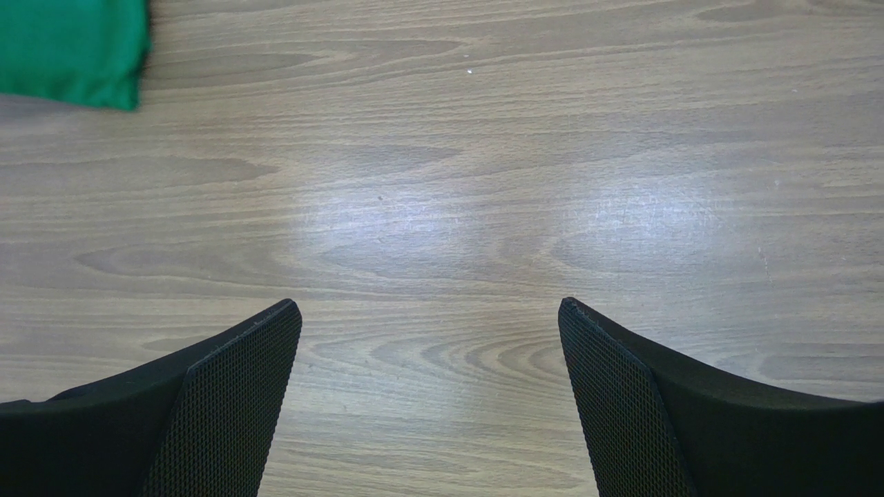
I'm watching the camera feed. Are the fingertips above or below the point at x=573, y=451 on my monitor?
above

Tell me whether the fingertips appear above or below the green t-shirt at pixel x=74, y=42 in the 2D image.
below

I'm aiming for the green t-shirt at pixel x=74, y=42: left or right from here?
left

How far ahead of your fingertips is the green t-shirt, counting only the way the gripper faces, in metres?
0.272

